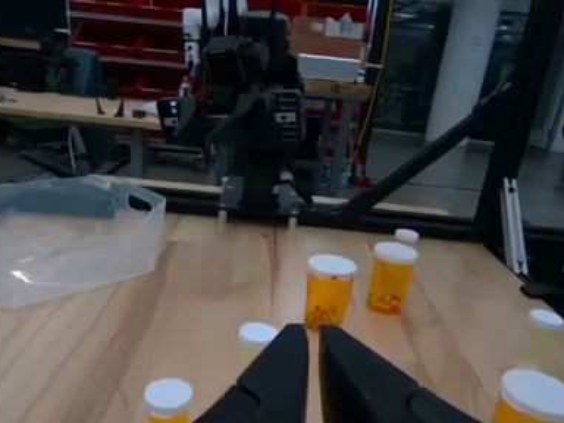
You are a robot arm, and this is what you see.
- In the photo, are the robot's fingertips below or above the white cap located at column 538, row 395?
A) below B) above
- B
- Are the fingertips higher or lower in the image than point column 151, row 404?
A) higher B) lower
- A
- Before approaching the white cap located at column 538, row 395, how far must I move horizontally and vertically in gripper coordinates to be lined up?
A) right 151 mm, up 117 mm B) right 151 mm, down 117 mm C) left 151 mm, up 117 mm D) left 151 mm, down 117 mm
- B
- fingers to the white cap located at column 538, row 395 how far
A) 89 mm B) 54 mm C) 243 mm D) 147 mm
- C
